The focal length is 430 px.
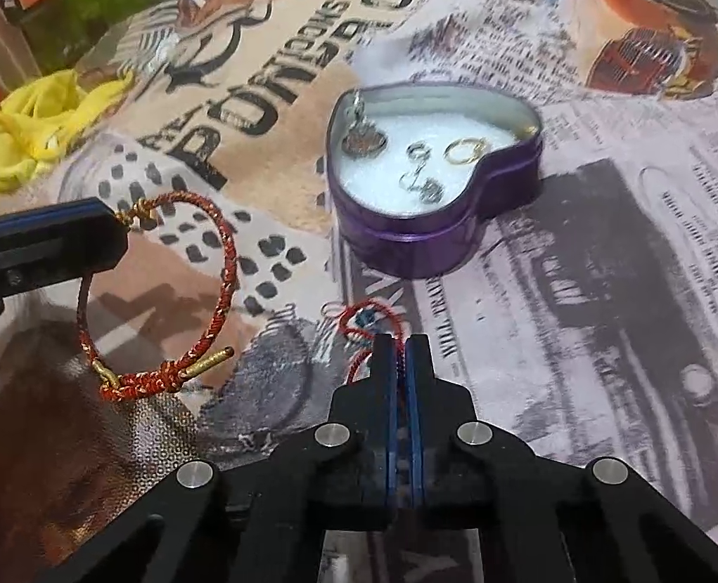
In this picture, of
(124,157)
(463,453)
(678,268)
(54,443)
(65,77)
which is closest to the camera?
(463,453)

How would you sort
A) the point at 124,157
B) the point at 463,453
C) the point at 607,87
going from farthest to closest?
the point at 607,87, the point at 124,157, the point at 463,453

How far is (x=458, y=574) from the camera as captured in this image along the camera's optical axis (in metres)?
0.104

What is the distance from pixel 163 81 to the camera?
10.42 inches

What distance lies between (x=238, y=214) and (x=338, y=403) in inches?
5.15

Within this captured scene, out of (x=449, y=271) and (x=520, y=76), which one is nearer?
(x=449, y=271)

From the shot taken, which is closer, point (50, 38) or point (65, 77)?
point (65, 77)

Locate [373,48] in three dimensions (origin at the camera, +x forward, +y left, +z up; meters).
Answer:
(0.244, -0.007, 0.153)

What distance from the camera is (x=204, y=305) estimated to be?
0.163 m

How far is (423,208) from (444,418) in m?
0.097

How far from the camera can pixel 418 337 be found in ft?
0.387

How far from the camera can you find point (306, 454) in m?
0.077

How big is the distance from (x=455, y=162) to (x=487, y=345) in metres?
0.081

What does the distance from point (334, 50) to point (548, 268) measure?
0.604 ft

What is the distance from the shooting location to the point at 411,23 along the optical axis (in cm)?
25.4

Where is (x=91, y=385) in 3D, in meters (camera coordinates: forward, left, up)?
(0.132, 0.095, -0.036)

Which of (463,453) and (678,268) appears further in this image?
(678,268)

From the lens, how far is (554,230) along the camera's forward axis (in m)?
0.169

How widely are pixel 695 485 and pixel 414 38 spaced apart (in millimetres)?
282

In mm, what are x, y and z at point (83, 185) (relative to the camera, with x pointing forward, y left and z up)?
(186, 143, 49)

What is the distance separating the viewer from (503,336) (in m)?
0.145

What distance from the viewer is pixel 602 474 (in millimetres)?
64

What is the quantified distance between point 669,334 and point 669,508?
101 mm
